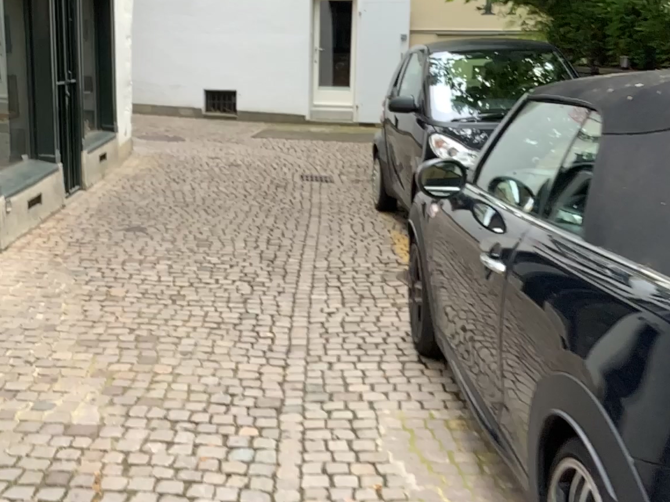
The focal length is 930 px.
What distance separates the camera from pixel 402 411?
3.98 m

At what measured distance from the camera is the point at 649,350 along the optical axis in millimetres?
1953

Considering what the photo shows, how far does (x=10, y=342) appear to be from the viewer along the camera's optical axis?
4589mm

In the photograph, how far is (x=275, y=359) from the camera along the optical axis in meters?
4.58

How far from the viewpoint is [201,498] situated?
124 inches

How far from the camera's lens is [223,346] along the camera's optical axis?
15.5 feet

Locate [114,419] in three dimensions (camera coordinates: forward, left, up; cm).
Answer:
(372, 89, -68)

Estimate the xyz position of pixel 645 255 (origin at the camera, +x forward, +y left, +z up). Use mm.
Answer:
(2203, -712, -8)

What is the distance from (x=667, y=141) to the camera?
2.33 metres

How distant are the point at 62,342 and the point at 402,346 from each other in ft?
5.70

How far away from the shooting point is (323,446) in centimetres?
361

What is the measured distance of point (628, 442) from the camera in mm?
2038

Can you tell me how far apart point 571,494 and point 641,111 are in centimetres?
99

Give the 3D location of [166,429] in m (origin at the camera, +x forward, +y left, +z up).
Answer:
(3.68, 0.67, -0.71)
